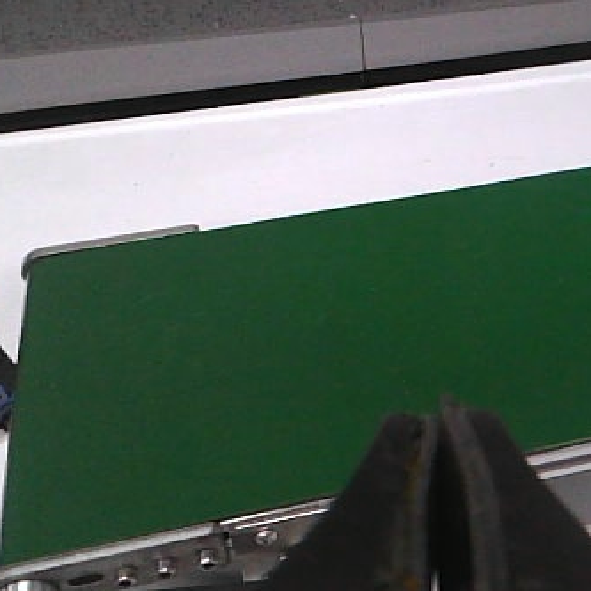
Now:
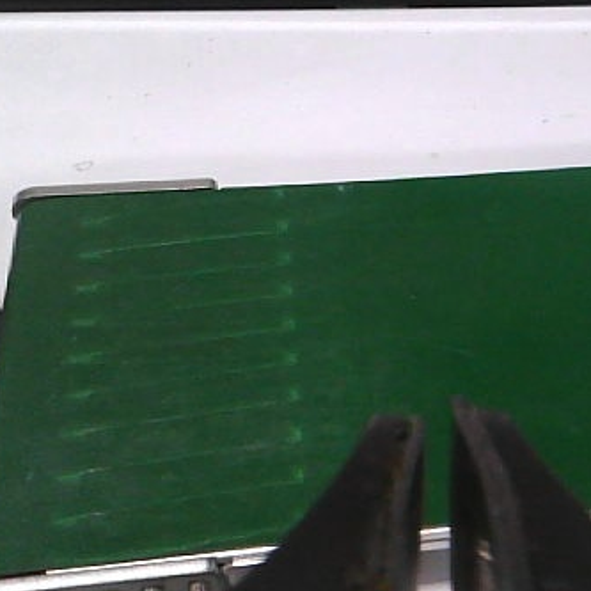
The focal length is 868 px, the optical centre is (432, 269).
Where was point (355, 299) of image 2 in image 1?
[330, 303]
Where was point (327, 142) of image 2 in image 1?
[299, 203]
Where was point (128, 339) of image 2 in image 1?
[131, 358]
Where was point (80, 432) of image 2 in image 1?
[94, 436]
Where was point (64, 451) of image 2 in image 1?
[80, 453]
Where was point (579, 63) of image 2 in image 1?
[518, 114]
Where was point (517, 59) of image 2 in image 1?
[462, 117]
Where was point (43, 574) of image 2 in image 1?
[68, 552]
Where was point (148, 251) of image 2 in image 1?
[143, 286]
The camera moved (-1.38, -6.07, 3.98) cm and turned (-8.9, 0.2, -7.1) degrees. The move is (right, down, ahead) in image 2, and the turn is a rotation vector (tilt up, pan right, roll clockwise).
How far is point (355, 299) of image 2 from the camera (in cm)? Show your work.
Same point in image 1: (330, 303)
Lens distortion: small
Without the rotation = (330, 303) rotated by (8.9, -0.2, 7.1) degrees = (331, 155)
Parallax in y = 155 − 299 = -144 px
Pixels from centre = 155 − 269 = -114 px
Depth = (focal length × move down − pixels from centre × move ahead) ÷ parallax = (868 × (-6.07) − (-114) × 3.98) ÷ (-144) = (-5268.76 − (-453.72)) ÷ (-144) = -4815.04 ÷ (-144) = 33.4 cm
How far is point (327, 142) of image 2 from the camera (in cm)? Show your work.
Same point in image 1: (299, 203)
Lens distortion: small
Without the rotation = (299, 203) rotated by (8.9, -0.2, 7.1) degrees = (310, 48)
Parallax in y = 48 − 142 = -94 px
Pixels from centre = 48 − 269 = -221 px
Depth = (focal length × move down − pixels from centre × move ahead) ÷ parallax = (868 × (-6.07) − (-221) × 3.98) ÷ (-94) = (-5268.76 − (-879.58)) ÷ (-94) = -4389.18 ÷ (-94) = 46.7 cm
